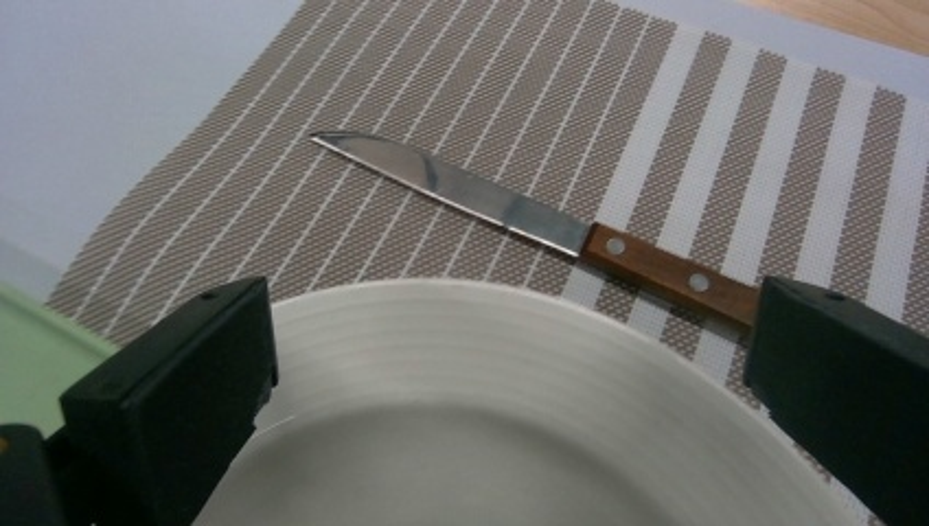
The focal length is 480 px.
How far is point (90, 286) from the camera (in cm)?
15.7
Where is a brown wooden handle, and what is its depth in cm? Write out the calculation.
Position in the image: (678, 279)
Opposite edges: (663, 296), (679, 257)
Size in pixels = sqrt((679 - 663)^2 + (296 - 257)^2) = 42 px
Real size ≈ 1.3 cm
Distance = focal length * real size / size in pixels = 480 * 1.3 / 42 = 14.9 cm
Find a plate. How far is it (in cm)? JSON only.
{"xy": [476, 406], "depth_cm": 11.7}
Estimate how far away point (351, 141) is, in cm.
17.9
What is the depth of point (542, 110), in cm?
18.5
